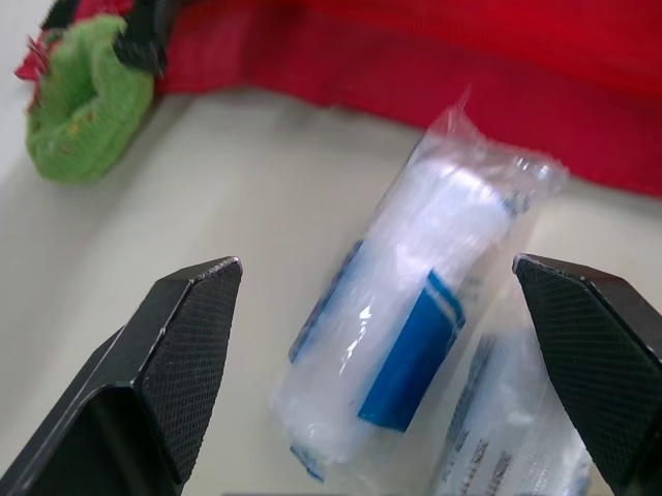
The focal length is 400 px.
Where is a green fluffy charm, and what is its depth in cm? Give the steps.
Position in the image: (93, 100)
Endpoints: (61, 181), (121, 19)
Size in pixels = √((121 − 61)² + (181 − 19)²) = 173 px
Real size ≈ 8.0 cm
Depth = focal length × real size / size in pixels = 400 × 8.0 / 173 = 18.5 cm
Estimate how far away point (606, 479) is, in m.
0.067
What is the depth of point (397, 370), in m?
0.101
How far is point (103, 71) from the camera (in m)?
0.179
